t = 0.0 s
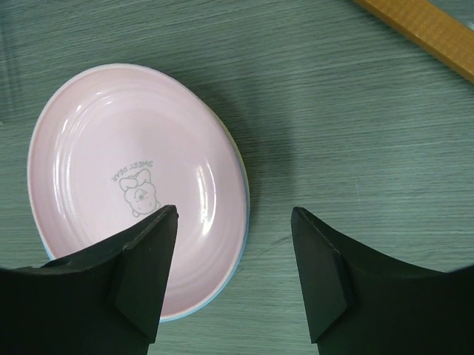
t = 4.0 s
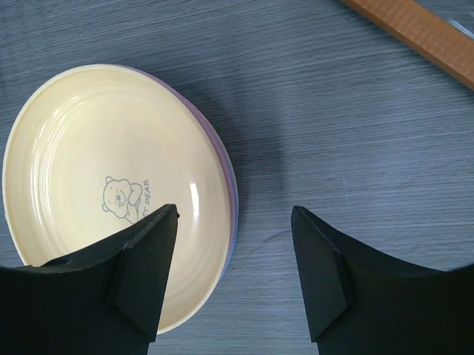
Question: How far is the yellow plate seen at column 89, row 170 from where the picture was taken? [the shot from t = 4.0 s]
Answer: roughly 240 mm

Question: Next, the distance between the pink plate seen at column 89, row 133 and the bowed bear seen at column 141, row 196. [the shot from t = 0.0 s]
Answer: roughly 68 mm

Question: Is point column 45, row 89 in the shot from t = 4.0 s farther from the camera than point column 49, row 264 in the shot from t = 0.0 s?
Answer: yes

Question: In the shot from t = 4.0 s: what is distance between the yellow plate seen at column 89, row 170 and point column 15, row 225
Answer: roughly 75 mm

